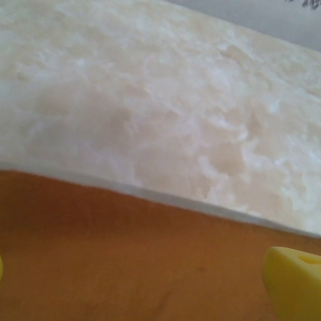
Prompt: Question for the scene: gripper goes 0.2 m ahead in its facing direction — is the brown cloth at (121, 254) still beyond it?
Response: no

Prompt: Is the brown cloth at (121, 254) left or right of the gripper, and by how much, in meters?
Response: left by 0.007 m

